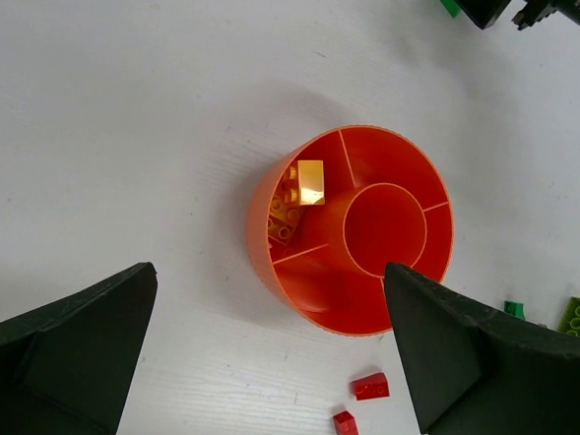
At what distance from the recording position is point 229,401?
1.079ft

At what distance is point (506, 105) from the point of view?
0.438m

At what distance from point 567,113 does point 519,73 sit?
85mm

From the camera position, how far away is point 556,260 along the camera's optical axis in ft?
1.497

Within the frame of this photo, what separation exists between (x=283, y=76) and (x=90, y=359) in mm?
308

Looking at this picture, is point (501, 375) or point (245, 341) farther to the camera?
point (245, 341)

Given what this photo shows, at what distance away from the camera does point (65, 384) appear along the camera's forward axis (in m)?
0.087

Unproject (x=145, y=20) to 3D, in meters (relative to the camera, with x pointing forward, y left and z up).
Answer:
(0.317, 0.119, 0.162)

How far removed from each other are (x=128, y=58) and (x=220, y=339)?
0.803ft

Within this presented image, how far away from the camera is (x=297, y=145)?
1.169 feet

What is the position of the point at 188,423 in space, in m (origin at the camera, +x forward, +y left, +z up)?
(0.317, 0.086, -0.175)

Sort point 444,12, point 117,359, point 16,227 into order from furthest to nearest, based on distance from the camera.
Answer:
point 444,12 → point 16,227 → point 117,359

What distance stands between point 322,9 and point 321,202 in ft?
0.689

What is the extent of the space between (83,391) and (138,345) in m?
0.036

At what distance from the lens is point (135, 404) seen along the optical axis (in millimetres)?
303

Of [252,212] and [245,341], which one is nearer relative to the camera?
[252,212]

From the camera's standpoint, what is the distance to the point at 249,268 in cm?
33.9

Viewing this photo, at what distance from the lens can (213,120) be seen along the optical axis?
1.089 ft

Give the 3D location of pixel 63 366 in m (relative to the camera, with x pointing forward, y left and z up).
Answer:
(0.087, 0.053, -0.035)

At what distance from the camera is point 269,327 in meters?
0.343

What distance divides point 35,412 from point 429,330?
0.095m

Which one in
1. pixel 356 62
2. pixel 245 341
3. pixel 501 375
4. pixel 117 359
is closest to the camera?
pixel 501 375

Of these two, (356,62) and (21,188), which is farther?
(356,62)
